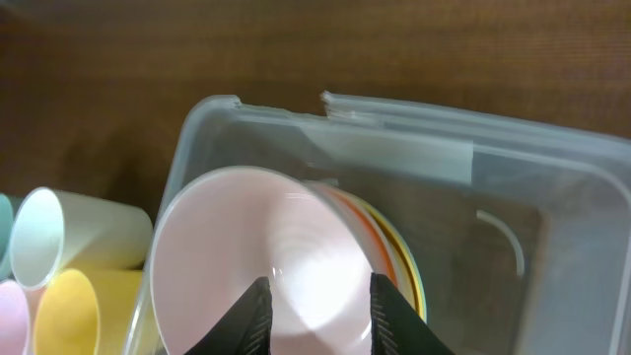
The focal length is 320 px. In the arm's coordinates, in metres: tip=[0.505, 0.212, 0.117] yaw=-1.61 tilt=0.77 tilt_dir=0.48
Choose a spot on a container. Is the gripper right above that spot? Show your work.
Container: at (446, 166)
Spot straight below the gripper: (396, 269)
Error right in the image ≈ 0.037 m
Error up in the image ≈ 0.052 m
Image right, in the arm's axes = (cos(yaw), sin(yaw)) = (cos(-1.61), sin(-1.61)) = (-0.039, -0.999)
Image up, in the arm's axes = (-sin(yaw), cos(yaw)) = (0.999, -0.039)
Move = error right · image right + error up · image up = 0.037 · (-0.039, -0.999) + 0.052 · (0.999, -0.039) = (0.051, -0.039) m
Target = tip + move = (0.505, 0.212) + (0.051, -0.039) = (0.556, 0.173) m
Length of the move = √(0.051² + (-0.039)²) = 0.064 m
Lined up (within 0.02 m)? 0.064 ≥ 0.02, so no
